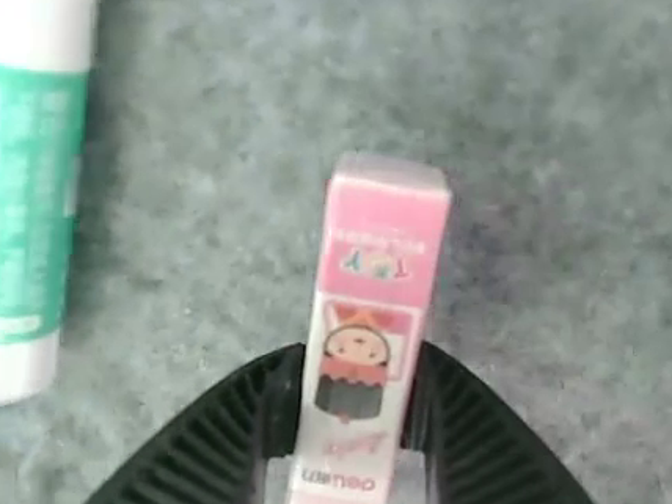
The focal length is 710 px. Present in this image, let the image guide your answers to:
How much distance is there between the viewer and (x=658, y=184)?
127mm

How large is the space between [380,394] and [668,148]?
0.07 m

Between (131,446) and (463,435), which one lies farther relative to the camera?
(131,446)

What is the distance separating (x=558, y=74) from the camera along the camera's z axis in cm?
12.3

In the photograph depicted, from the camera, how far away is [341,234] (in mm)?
105

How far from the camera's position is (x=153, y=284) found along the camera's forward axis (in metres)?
0.14

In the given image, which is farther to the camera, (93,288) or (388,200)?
(93,288)

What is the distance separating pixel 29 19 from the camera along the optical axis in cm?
11.3

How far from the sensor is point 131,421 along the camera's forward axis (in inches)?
6.07

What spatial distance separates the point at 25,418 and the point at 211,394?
0.206ft

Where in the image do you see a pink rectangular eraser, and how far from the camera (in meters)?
[366,302], 0.109 meters

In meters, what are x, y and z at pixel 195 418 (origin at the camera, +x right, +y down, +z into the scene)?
(-0.021, 0.025, 0.109)

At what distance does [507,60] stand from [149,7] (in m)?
0.06

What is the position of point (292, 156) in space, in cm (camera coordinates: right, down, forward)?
(-0.8, -1.8, 13.2)

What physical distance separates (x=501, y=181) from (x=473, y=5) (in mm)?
32

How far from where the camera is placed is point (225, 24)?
0.416 feet

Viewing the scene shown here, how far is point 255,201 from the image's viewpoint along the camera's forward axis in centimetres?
13.6
